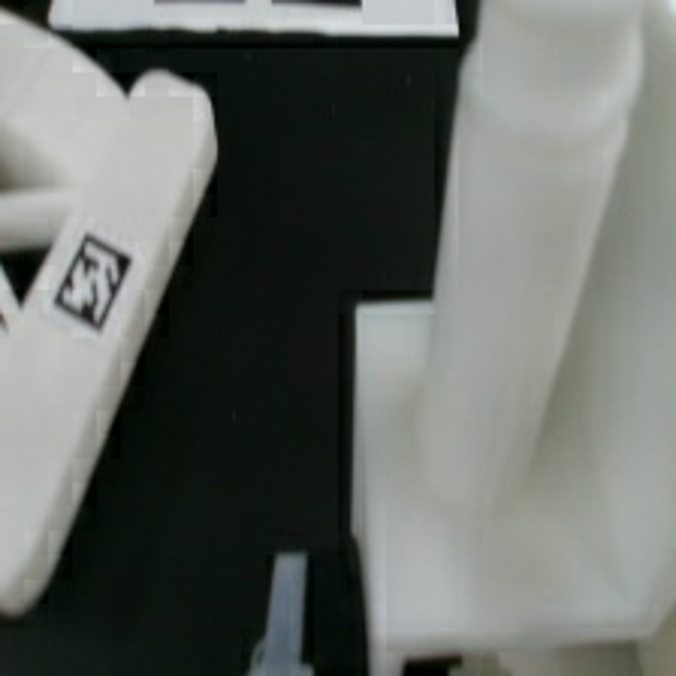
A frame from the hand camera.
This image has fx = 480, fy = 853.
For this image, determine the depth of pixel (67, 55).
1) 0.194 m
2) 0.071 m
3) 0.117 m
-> 1
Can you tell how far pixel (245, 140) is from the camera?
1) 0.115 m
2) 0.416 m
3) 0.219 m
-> 3
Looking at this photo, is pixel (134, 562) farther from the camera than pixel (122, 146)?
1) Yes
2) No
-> 2
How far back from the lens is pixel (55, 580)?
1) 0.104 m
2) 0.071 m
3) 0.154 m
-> 3
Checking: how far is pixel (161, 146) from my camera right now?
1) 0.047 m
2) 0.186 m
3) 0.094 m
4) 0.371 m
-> 2
